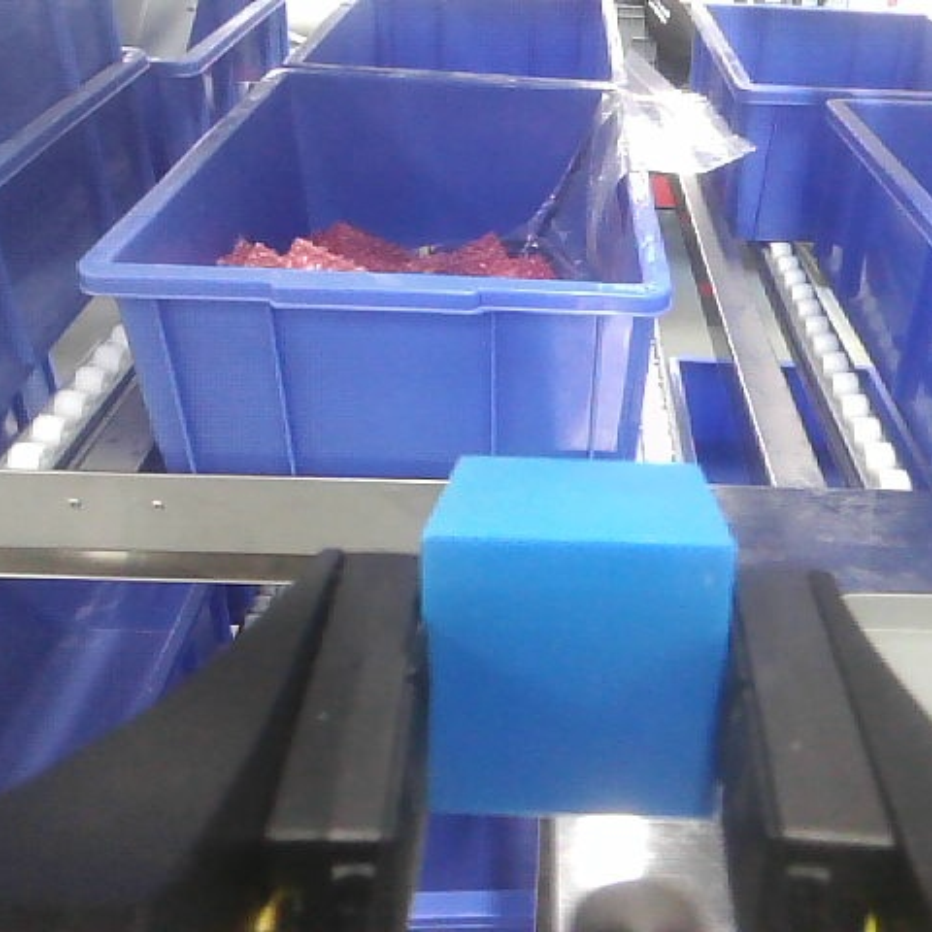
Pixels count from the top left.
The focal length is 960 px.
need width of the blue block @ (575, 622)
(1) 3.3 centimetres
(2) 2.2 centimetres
(1) 3.3 centimetres
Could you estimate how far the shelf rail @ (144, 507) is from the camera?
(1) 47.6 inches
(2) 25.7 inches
(2) 25.7 inches
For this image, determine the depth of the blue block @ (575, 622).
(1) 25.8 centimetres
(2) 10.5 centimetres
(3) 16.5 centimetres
(2) 10.5 centimetres
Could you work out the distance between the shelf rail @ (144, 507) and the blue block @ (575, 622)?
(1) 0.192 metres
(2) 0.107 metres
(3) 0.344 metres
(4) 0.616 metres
(4) 0.616 metres
